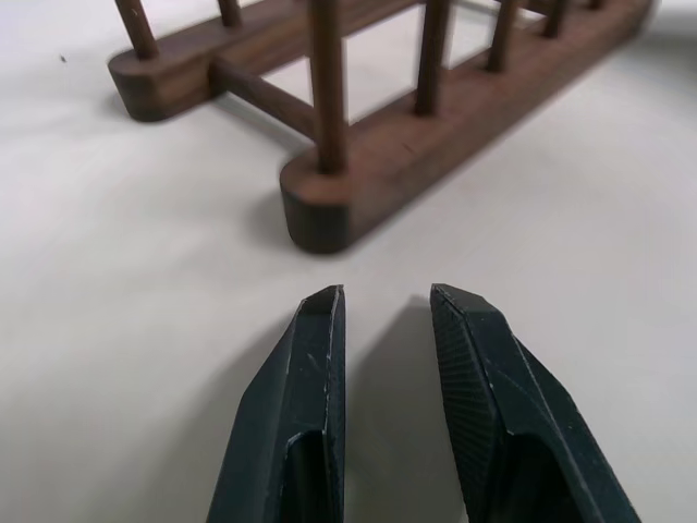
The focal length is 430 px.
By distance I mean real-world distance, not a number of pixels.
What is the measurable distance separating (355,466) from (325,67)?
0.085 m

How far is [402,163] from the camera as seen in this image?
119mm

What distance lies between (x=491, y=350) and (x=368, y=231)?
64mm

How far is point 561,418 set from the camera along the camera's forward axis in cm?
6.1

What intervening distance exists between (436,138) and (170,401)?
99 mm

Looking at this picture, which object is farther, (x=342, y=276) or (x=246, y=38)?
(x=246, y=38)

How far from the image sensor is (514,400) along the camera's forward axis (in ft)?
0.206

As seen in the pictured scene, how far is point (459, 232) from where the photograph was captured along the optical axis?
13.0 centimetres

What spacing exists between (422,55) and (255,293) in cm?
7.9

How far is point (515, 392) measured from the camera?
6.4cm

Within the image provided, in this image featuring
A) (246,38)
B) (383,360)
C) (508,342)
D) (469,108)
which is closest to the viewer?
(508,342)

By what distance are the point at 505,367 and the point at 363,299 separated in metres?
0.051

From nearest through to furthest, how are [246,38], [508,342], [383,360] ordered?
[508,342] < [383,360] < [246,38]

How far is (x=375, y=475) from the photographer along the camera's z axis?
0.269ft

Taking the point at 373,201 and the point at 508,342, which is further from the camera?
the point at 373,201

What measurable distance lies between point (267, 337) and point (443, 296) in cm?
4.4

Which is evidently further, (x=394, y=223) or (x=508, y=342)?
(x=394, y=223)

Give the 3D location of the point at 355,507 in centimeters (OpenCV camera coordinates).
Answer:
(0.1, 4.5, 7.8)

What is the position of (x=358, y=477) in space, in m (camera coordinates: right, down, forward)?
(0.002, 0.041, 0.082)

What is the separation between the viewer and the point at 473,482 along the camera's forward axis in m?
0.069

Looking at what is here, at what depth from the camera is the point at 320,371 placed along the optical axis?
0.067 meters

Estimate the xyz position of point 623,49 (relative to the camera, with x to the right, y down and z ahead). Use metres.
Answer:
(0.136, -0.106, 0.210)

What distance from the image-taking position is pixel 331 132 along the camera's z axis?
0.108m
